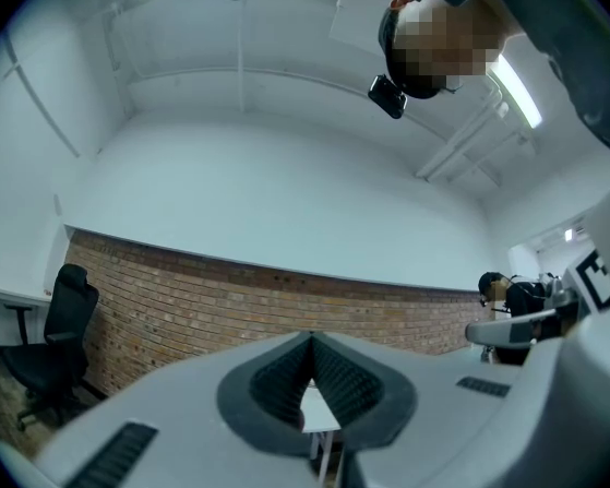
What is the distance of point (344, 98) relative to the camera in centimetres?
136.9

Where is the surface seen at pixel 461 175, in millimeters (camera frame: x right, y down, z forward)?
(2390, -1104, 1846)

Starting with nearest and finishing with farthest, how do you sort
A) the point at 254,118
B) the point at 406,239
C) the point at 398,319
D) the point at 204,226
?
the point at 204,226
the point at 398,319
the point at 406,239
the point at 254,118

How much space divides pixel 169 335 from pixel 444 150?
120.34 inches

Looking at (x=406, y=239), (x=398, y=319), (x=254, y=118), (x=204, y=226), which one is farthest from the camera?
(x=254, y=118)

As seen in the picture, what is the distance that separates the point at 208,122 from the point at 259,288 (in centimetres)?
173.0

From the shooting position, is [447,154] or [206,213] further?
[447,154]

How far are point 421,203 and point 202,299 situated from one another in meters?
2.247

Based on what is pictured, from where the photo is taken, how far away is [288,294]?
3.709ft

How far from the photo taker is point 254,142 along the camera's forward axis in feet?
4.501

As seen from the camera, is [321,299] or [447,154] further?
[447,154]

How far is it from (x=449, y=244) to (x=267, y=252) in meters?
1.896

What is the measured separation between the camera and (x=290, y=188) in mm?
1267

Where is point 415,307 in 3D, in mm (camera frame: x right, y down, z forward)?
(1012, 581, 1274)

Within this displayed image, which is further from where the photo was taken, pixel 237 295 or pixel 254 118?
pixel 254 118

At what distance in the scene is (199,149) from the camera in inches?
48.87

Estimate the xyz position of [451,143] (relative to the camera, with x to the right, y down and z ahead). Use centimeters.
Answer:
(156.8, -112.4, 126.3)

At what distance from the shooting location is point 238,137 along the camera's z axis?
136.5cm

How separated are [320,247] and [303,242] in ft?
0.390

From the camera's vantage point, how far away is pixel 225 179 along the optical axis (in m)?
1.184

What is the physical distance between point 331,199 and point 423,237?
101.0cm

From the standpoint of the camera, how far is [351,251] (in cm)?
118.4

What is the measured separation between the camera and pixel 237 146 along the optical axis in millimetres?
1319
